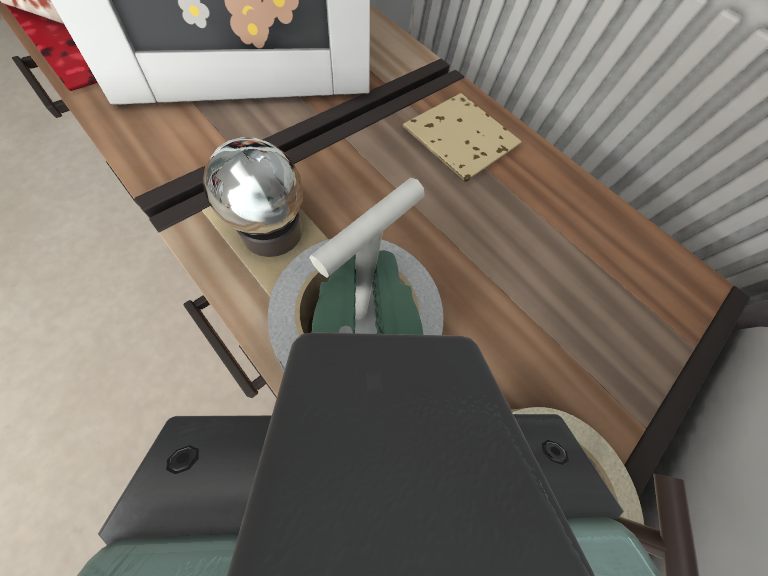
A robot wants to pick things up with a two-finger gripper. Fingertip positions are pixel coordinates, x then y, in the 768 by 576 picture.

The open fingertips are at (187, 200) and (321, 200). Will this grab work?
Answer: Yes

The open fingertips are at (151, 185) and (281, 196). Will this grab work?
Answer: No

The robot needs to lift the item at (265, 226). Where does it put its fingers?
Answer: [[193, 210], [315, 179]]

